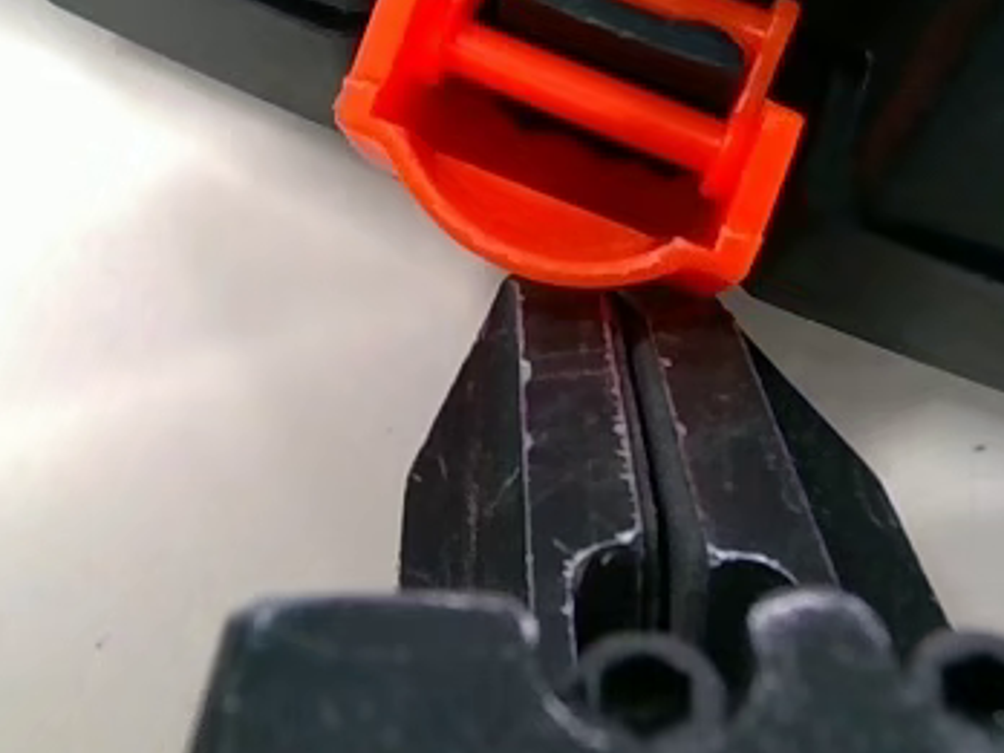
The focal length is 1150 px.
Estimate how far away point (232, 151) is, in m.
0.115
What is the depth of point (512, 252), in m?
0.072
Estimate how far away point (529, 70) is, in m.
0.071
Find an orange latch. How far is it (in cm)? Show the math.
Pixel: (578, 102)
Edge pixels: (367, 26), (784, 188)
Size in the image = sqrt((784 - 367)**2 + (188 - 26)**2) = 447 px
Actual size ~ 2.7 cm
Distance from the camera = focal length * actual size / size in the image = 1150 * 2.7 / 447 = 6.9 cm
